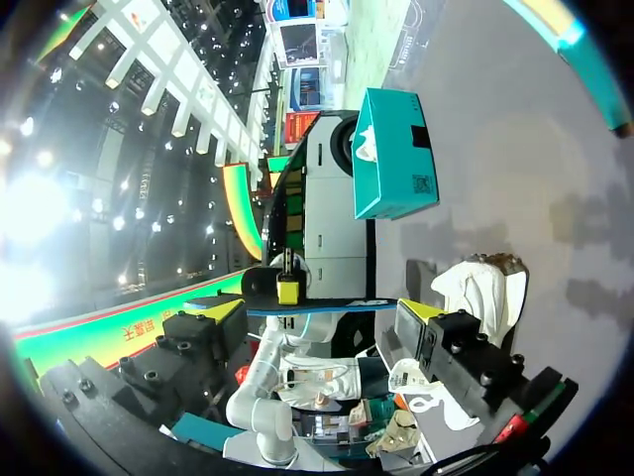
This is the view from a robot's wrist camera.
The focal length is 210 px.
point 429,191 or point 191,91 nearer to camera
Answer in a sentence.

Point 429,191 is in front.

Which sits further from the lens, point 425,182 or point 365,224? Tell me briefly.

Probably point 365,224.

Which one is closer up, point 147,203 or point 324,166? Answer in a sentence.

Point 324,166 is the nearer one.

Point 278,103: more than 49 ft from the lens or not?

No.

Estimate, in the real 3D scene, the distance from point 191,91 to point 365,224. Tell me briefly.

Roughly 22.6 ft in a straight line.

Work out how far point 425,182 is from point 278,103. Answer in a sentence.

The distance is about 27.9 ft.

